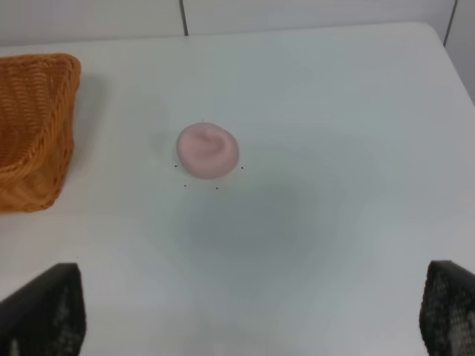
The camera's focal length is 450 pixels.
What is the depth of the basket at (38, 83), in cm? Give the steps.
Actual size ≈ 17.2 cm
Edges: (40, 55), (40, 209)
Apparent size = 209 − 55 = 154 px
Distance = focal length × actual size ÷ apparent size = 450 × 17.2 ÷ 154 = 50.3 cm
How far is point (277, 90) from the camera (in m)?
0.588
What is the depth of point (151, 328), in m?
0.387
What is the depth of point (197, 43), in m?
0.661
